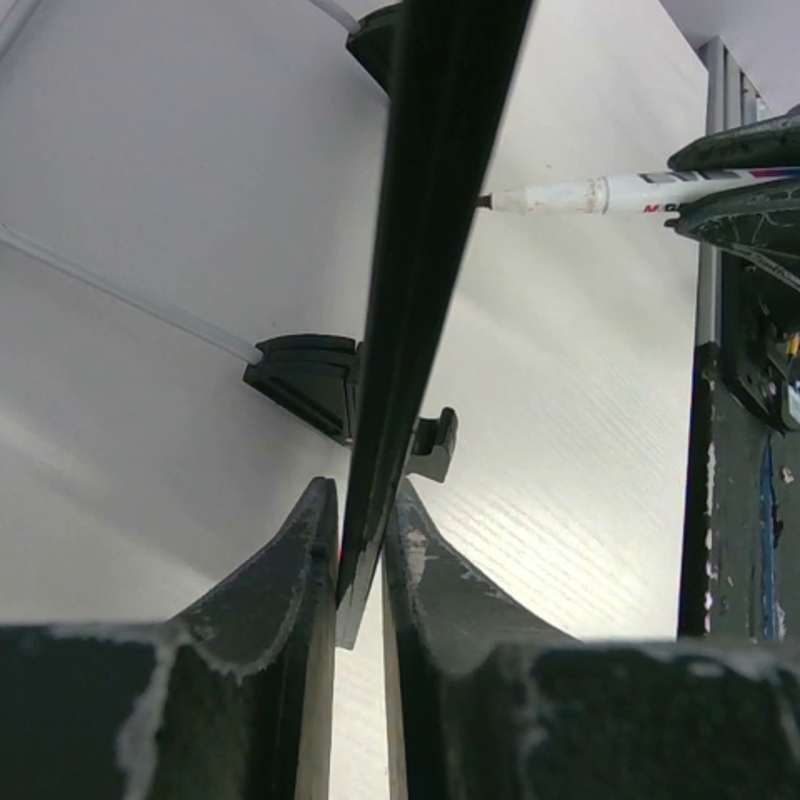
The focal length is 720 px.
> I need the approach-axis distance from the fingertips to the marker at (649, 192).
7.6 cm.
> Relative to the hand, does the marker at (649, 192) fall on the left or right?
Right.
